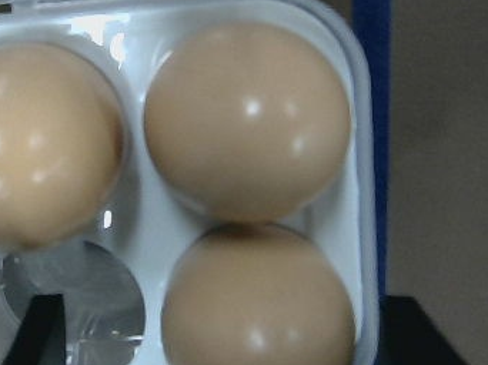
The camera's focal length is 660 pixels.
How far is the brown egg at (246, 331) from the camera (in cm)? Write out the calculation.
Real span ≈ 4.0 cm
Edge pixels: (163, 331), (354, 331)
Apparent span = 354 - 163 = 191 px
Distance from the camera = focal length * real span / apparent span = 660 * 4.0 / 191 = 13.8 cm
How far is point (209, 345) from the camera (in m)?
0.132
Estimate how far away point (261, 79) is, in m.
0.117
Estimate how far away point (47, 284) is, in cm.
16.7
